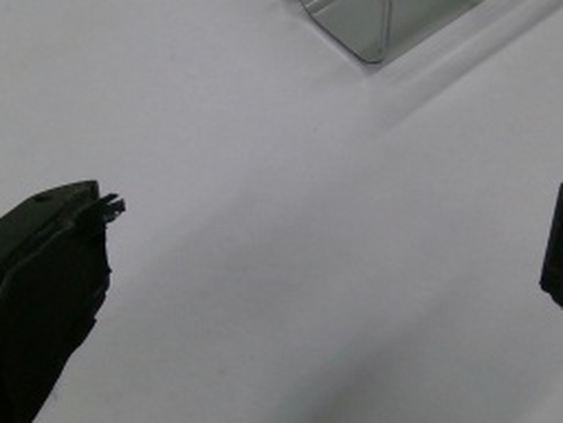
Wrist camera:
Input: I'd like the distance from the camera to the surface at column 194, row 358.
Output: Roughly 16.0 centimeters.
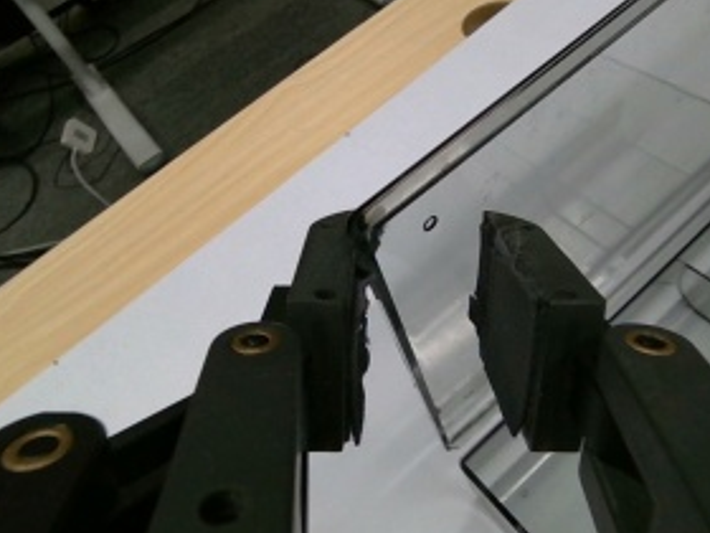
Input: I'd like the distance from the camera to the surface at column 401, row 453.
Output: Roughly 22.4 centimeters.
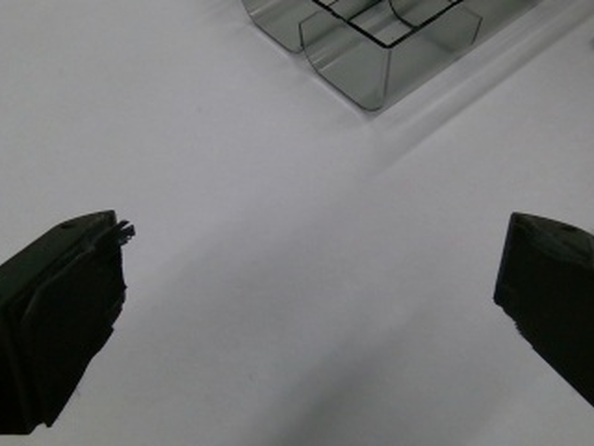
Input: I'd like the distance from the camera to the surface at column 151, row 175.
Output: Roughly 20.1 centimeters.
